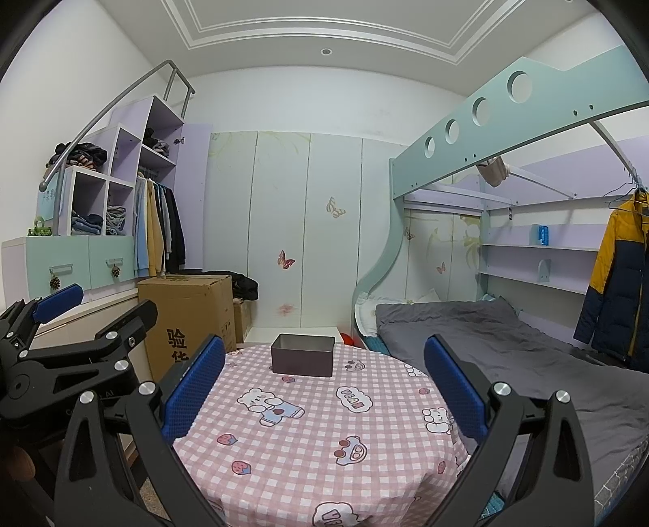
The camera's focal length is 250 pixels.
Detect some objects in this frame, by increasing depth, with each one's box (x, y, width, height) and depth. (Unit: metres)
1. dark metal box: [271, 334, 64, 43], 0.533 m
2. folded clothes: [106, 205, 20, 29], 0.970 m
3. cardboard box: [138, 275, 98, 106], 1.013 m
4. hanging clothes: [133, 173, 16, 104], 1.098 m
5. folded clothes: [142, 127, 16, 21], 1.184 m
6. hanging clothes: [146, 180, 18, 96], 1.193 m
7. folded clothes: [153, 141, 17, 16], 1.346 m
8. hanging clothes: [159, 185, 13, 74], 1.352 m
9. hanging clothes: [164, 188, 21, 85], 1.462 m
10. cardboard box: [234, 301, 17, 42], 1.475 m
11. black bag: [200, 271, 58, 29], 1.479 m
12. white pillow: [355, 289, 86, 47], 1.720 m

